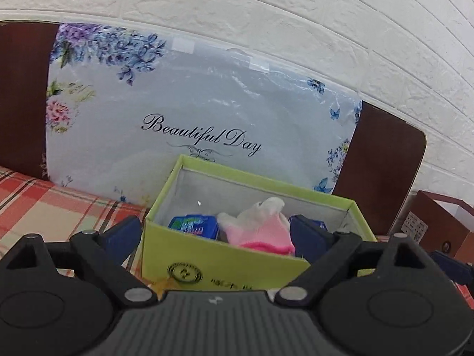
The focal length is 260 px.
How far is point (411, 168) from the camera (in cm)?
43.3
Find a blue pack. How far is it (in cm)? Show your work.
Position in the image: (192, 226)
Edge pixels: (172, 218), (219, 229)
Size in the image = √((219 - 172)² + (229 - 218)²) = 48 px
True size ≈ 5.6 cm
Depth = focal length × true size / size in the image = 260 × 5.6 / 48 = 30.3 cm
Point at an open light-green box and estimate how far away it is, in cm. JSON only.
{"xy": [219, 263], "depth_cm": 23.9}
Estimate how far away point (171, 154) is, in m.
0.38
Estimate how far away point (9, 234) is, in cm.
24.2
